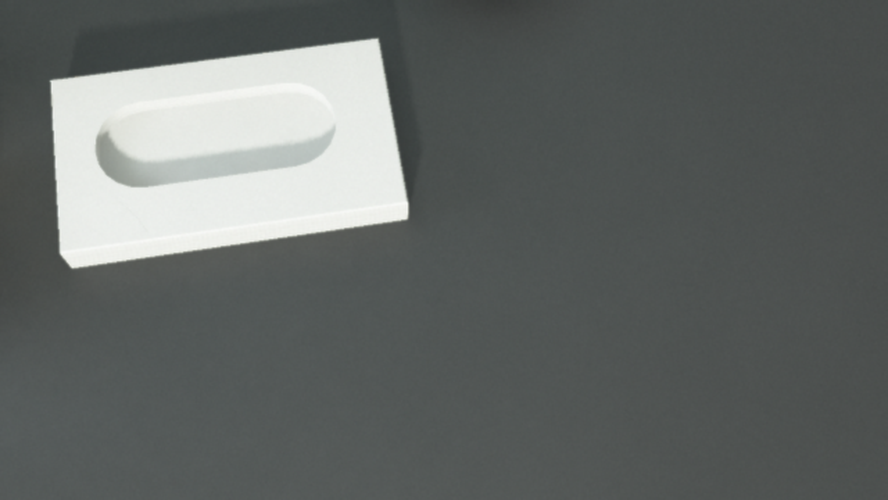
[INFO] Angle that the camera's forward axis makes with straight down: 21 deg
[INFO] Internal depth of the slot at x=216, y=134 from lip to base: 0.006 m
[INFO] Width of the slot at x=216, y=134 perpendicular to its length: 0.032 m
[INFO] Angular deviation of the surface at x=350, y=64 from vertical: 90 deg
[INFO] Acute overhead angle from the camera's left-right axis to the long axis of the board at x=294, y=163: 10 deg
